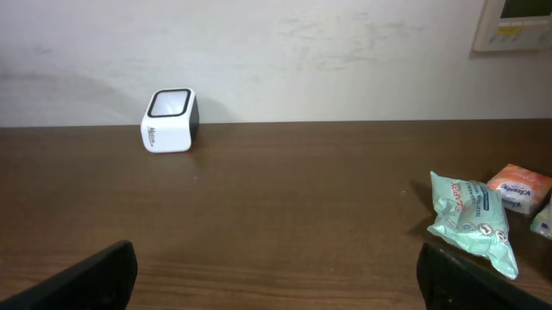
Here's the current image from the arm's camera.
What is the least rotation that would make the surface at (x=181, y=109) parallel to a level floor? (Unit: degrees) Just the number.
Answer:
17
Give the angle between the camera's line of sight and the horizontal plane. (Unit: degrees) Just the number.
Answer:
30
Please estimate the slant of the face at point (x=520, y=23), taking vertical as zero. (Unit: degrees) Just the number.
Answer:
1
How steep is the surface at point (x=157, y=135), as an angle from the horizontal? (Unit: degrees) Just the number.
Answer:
85
